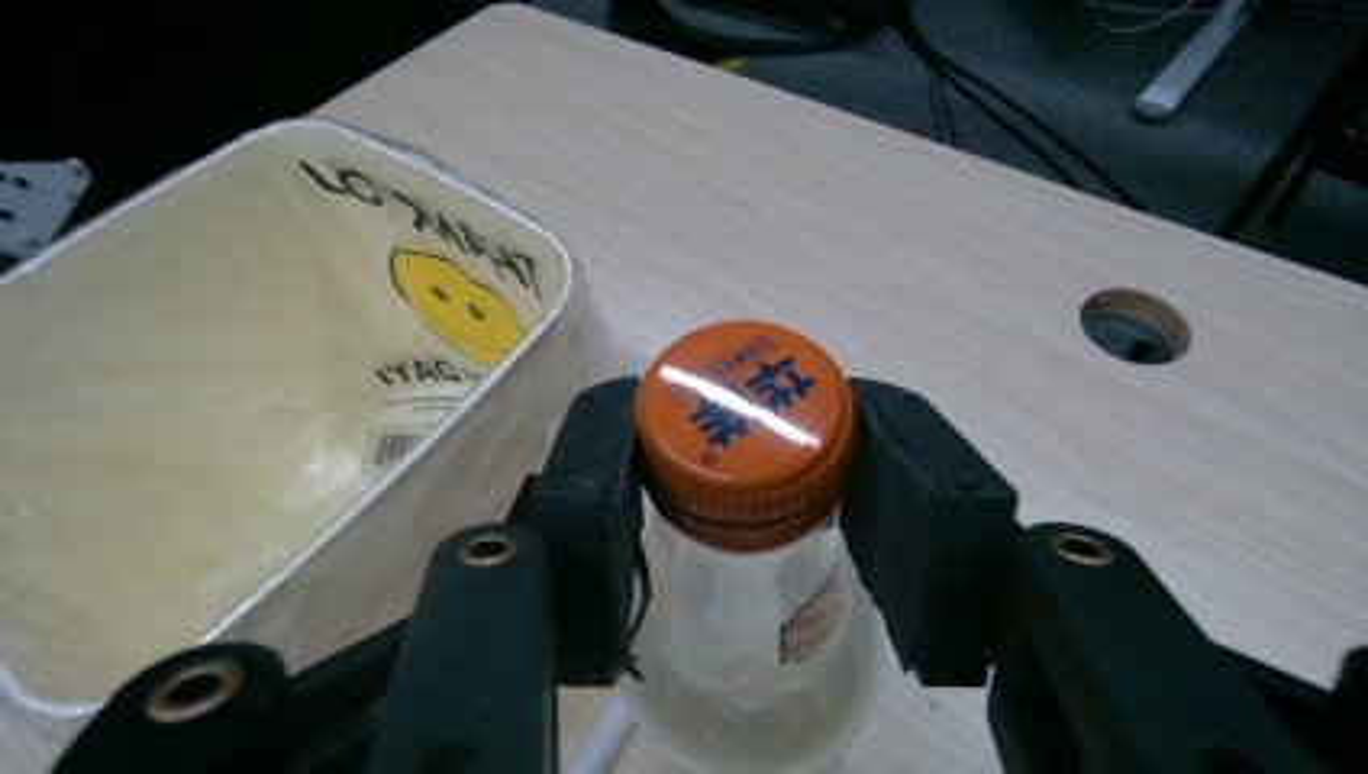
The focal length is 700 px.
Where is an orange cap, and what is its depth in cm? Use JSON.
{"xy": [775, 420], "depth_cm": 8.6}
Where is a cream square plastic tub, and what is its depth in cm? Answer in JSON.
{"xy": [304, 346], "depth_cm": 29.8}
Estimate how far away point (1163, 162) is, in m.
1.29
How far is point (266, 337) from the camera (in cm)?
28.2
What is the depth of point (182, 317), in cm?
25.3
